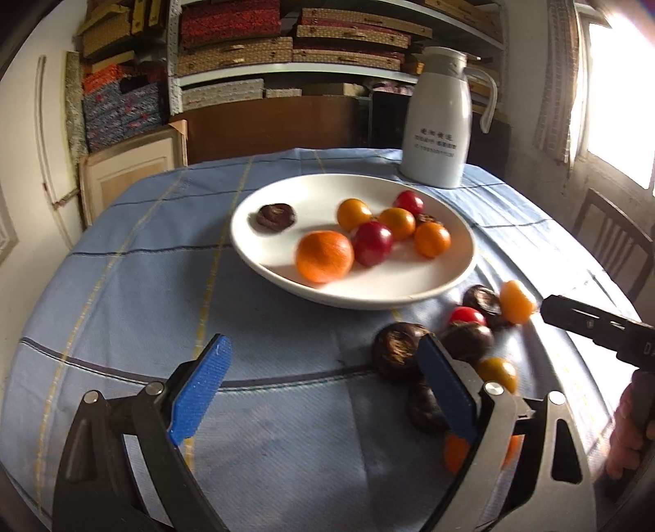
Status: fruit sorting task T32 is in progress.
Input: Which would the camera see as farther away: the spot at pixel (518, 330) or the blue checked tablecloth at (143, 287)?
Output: the blue checked tablecloth at (143, 287)
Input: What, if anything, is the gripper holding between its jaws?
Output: The gripper is not holding anything between its open jaws.
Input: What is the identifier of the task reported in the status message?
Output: Task T32
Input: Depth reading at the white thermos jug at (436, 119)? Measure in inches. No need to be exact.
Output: about 15 inches
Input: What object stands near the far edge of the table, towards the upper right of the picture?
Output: It is a white jug with a handle and dark lettering.
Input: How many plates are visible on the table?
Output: There is one plate on the table.
